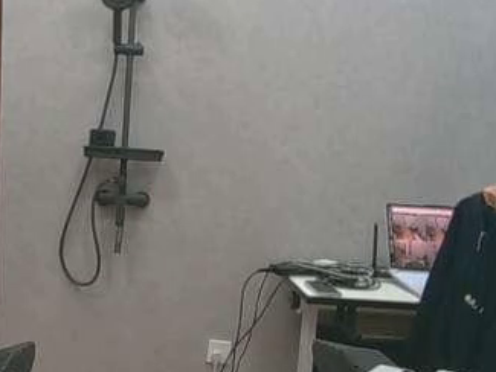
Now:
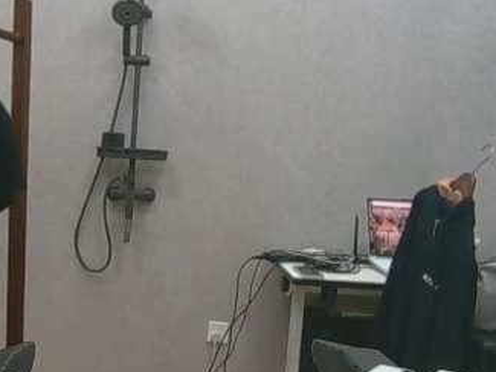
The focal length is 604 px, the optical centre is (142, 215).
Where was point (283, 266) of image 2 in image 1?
[292, 280]
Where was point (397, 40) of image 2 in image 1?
[419, 27]
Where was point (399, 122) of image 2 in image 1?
[420, 119]
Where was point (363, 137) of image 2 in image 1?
[381, 136]
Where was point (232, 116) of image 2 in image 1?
[235, 112]
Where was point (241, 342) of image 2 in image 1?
[246, 364]
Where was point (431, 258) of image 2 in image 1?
[474, 276]
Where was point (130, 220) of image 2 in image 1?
[121, 227]
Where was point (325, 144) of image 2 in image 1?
[339, 143]
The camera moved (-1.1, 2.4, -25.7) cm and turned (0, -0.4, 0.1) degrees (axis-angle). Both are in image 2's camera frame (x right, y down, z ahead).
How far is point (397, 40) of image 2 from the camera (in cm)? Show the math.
In image 1: (419, 27)
Lens distortion: small
With the camera's turn undone = (419, 27) rotated by (0, 0.4, -0.1) degrees = (424, 26)
Disparity in x = 424 - 397 = 27 px
Pixels from centre = 424 - 142 = 282 px
Depth = (focal length * move right - pixels from centre * move ahead) / disparity = (604 * (-1.1) - 282 * (-25.7)) / 27 = (-664.4 - (-7247.4)) / 27 = 6583 / 27 = 243.8 cm
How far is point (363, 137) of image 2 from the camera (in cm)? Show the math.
In image 1: (381, 136)
Lens distortion: small
With the camera's turn undone = (381, 136) rotated by (0, 0.4, -0.1) degrees = (386, 135)
Disparity in x = 386 - 363 = 23 px
Pixels from centre = 386 - 142 = 244 px
Depth = (focal length * move right - pixels from centre * move ahead) / disparity = (604 * (-1.1) - 244 * (-25.7)) / 23 = (-664.4 - (-6270.8)) / 23 = 5606.4 / 23 = 243.8 cm
